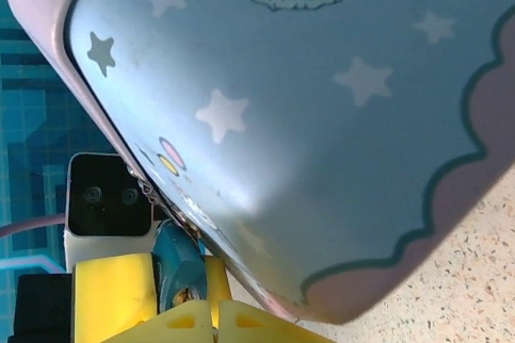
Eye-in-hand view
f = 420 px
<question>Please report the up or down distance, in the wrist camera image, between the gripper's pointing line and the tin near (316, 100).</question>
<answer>Up: 5.5 centimetres.</answer>
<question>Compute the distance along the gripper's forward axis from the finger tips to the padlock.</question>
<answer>About 1.8 centimetres.</answer>
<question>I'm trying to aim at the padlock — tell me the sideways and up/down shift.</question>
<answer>Left: 1.0 centimetres, up: 0.1 centimetres.</answer>
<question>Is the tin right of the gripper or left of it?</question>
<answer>Right.</answer>
